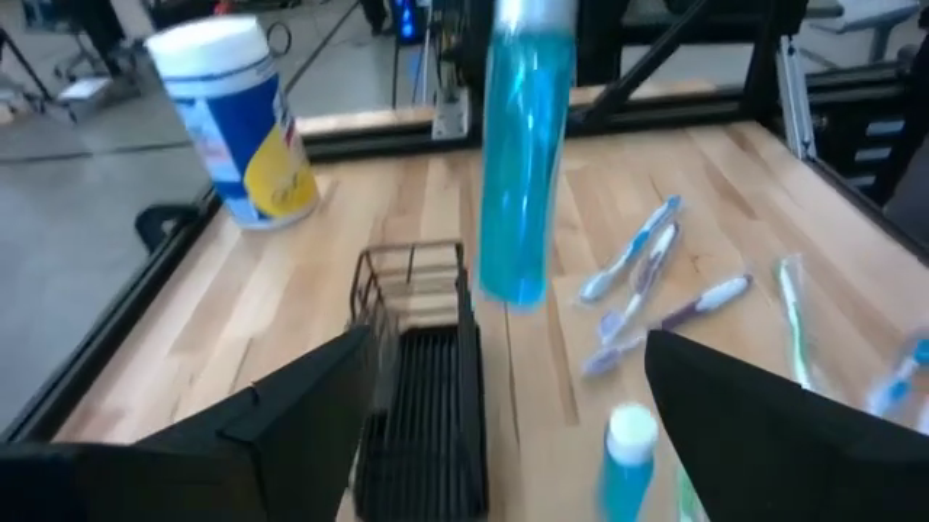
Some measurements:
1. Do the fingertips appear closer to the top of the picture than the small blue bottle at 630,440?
Yes.
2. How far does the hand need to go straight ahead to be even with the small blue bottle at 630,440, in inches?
Roughly 3.6 in.
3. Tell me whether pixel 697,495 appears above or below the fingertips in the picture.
Below.
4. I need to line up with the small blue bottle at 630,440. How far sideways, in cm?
7.0 cm to the right.
